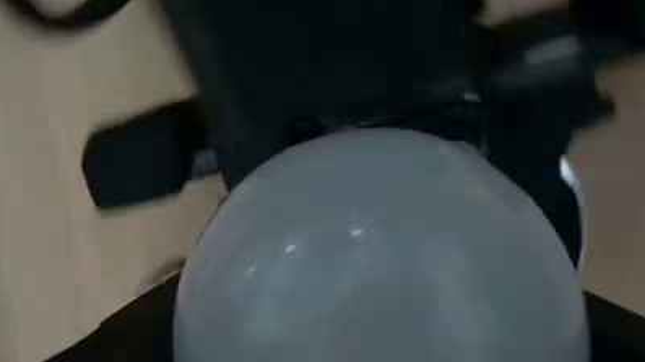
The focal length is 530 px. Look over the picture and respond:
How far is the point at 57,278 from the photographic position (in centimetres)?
25.1

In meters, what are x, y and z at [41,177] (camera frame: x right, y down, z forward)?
(-0.136, -0.002, 0.251)

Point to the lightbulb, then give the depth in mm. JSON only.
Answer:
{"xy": [382, 299], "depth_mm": 65}

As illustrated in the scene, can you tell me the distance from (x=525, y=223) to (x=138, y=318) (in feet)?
0.19

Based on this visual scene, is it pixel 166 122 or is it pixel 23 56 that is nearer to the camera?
pixel 166 122

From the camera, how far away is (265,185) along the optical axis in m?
0.08

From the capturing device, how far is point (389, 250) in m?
0.07

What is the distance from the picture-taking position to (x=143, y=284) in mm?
240

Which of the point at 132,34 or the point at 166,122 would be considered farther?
the point at 132,34

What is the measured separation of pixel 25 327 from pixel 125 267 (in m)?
0.07

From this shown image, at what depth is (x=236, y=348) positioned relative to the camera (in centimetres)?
6.8

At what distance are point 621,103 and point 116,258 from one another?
0.725ft

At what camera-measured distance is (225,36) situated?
0.09m

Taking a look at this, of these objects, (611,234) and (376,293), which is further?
(611,234)

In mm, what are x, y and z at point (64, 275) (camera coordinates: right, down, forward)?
(-125, 46, 251)

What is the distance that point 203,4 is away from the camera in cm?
9.0

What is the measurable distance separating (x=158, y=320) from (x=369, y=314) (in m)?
0.03

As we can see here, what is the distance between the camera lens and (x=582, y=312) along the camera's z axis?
7.6cm
